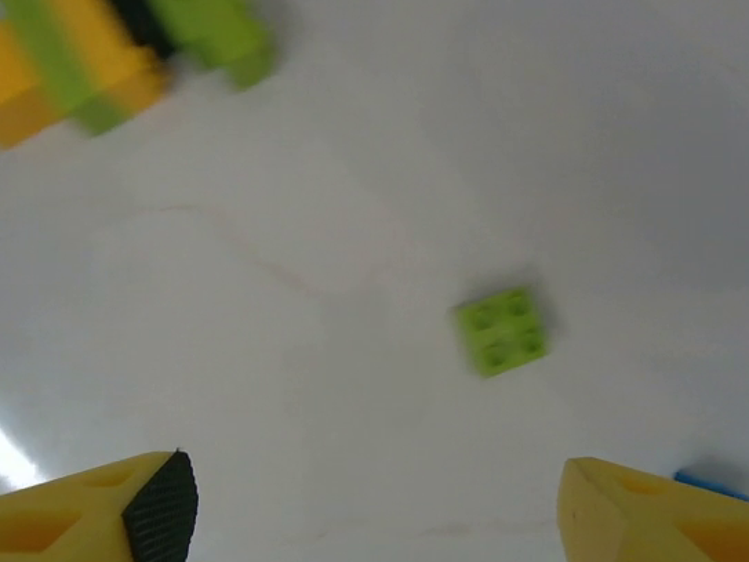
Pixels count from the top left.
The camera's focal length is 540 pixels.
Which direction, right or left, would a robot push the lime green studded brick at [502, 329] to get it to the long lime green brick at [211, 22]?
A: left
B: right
A: left
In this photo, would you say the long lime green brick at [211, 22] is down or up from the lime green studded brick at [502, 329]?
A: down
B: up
B: up
